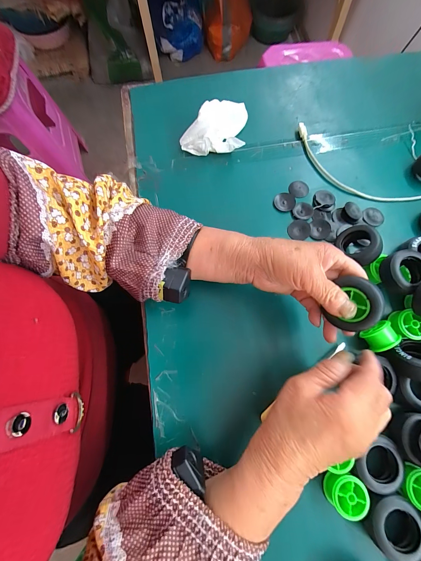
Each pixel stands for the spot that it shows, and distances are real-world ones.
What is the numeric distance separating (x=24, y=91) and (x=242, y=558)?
1.202 meters

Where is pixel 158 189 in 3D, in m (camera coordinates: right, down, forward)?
(-0.073, -0.128, 0.338)

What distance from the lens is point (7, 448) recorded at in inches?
6.33

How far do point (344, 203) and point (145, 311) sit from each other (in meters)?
0.302

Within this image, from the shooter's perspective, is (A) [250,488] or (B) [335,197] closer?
(A) [250,488]

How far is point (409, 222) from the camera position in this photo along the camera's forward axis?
0.340 meters

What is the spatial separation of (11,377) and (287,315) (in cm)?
29.0

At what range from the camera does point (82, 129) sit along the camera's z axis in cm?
124.0

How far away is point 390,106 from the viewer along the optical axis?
37.1 centimetres

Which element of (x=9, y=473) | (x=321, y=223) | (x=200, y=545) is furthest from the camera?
(x=321, y=223)

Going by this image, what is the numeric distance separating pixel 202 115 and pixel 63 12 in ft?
4.245

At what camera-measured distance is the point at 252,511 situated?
188 millimetres

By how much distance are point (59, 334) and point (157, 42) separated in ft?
4.973

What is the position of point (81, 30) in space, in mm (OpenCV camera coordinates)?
(-569, -1096, 1041)

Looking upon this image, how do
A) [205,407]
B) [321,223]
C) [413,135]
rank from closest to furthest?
[205,407] < [321,223] < [413,135]

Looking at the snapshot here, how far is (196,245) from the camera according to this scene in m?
0.251

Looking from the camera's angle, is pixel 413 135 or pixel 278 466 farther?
pixel 413 135

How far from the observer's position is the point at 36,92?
83.0 cm

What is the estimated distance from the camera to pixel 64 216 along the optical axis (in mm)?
226

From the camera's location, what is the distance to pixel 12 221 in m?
0.193

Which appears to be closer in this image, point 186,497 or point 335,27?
point 186,497

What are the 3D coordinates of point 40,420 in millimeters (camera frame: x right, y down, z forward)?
(-127, 104, 183)

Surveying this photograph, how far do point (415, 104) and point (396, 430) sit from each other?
0.462 m
